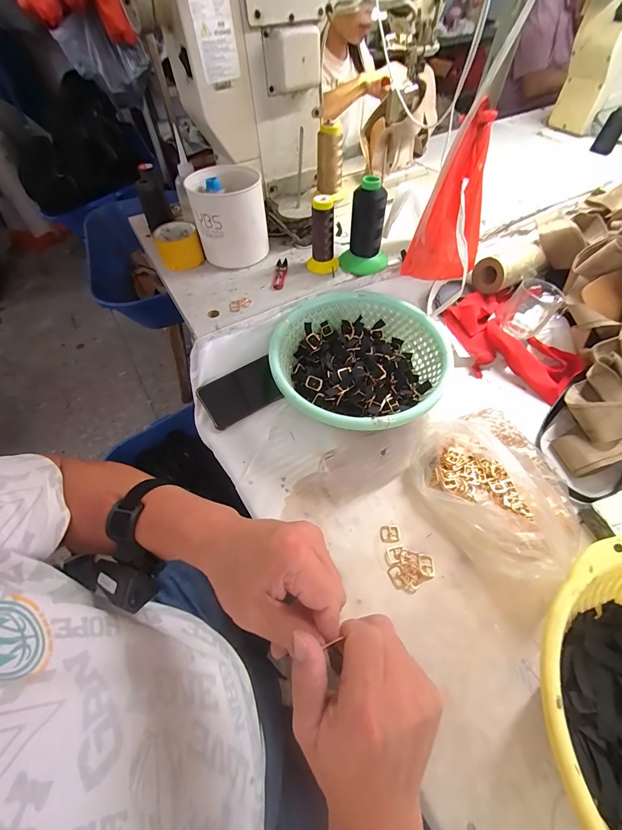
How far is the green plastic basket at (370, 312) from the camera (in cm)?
52.0
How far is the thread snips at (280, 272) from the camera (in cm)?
61.1
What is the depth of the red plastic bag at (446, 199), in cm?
51.1
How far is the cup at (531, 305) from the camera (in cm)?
59.2
